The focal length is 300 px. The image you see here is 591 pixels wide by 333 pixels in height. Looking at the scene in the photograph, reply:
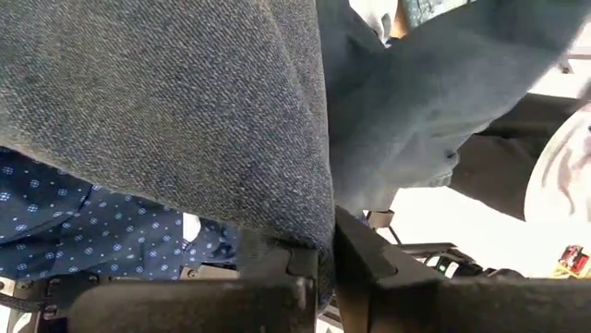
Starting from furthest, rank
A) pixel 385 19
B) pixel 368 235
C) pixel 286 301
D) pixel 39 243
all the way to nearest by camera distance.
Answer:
pixel 385 19, pixel 39 243, pixel 368 235, pixel 286 301

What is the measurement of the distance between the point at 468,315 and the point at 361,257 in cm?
3.2

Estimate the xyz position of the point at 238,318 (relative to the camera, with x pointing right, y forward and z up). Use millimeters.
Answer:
(-7, 35, -18)

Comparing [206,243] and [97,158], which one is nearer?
[97,158]

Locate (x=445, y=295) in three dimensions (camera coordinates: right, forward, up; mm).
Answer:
(18, 36, -15)

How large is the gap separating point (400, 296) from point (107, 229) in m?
0.197

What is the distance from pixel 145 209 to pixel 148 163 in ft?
0.417

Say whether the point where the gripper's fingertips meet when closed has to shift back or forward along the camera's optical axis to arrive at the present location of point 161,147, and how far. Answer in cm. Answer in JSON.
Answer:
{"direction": "back", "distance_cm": 2.3}

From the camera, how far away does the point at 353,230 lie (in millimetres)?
81

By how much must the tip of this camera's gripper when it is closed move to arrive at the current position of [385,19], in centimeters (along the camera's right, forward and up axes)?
(8.5, 21.2, 18.1)

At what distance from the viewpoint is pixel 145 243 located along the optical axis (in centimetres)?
19.9

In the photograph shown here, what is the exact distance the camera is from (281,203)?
8.1 centimetres

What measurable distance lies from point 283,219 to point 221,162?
2.4cm

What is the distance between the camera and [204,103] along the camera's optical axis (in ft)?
0.272

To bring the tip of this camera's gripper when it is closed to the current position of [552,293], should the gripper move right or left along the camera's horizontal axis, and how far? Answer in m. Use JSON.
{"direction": "right", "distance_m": 0.020}

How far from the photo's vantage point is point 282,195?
0.266ft

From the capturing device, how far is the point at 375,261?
6.5 centimetres

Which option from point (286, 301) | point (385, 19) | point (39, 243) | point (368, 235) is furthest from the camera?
point (385, 19)

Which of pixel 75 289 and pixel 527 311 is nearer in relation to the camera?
pixel 527 311

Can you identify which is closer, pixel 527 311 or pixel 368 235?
pixel 527 311

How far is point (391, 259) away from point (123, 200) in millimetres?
183

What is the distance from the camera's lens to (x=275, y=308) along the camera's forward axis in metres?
0.035

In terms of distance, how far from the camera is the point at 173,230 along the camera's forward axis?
209 mm

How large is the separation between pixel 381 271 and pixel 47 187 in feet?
0.597

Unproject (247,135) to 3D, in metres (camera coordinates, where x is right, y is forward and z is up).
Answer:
(-0.014, 0.083, 0.009)

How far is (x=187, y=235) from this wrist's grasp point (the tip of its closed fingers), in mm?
145

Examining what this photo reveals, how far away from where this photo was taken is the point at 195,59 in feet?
0.271
